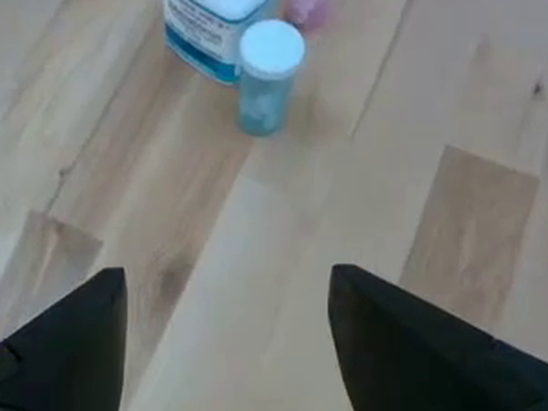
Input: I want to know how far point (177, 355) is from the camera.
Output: ~10.1 inches
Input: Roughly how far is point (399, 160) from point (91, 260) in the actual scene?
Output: ~6.2 inches
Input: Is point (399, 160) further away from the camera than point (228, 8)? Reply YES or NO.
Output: YES
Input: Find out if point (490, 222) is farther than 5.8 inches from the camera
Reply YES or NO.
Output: YES
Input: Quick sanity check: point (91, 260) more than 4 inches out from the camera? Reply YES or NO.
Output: YES
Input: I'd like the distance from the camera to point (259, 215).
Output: ~11.2 inches
